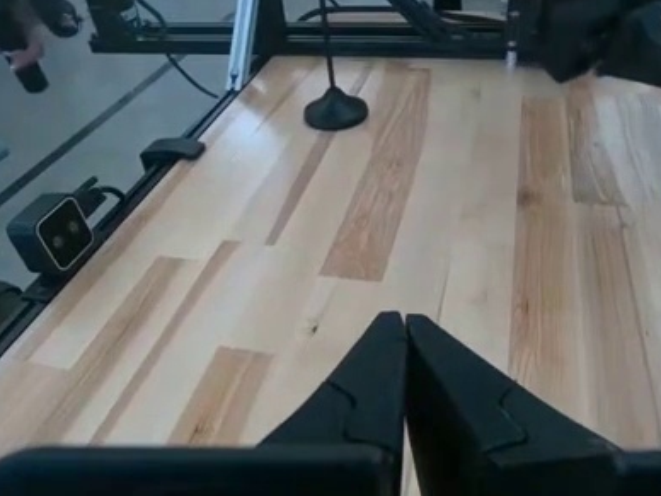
Which one is more in the foreground, the spot at <74, 268> or the spot at <283, 132>?
Answer:
spot at <74, 268>
How far away does the spot at <491, 171> sit from the point where this was shot? Give it in cm.
Answer:
46.7
Find the depth of the spot at <326, 282>. Give it in cm.
Answer:
38.2
Calculate the distance from the spot at <74, 268> to the spot at <283, 132>. Give it in cm.
Answer:
23.7
Please verify whether the lens is less than 96 centimetres from the spot at <31, 254>. Yes or no?
Answer:
yes
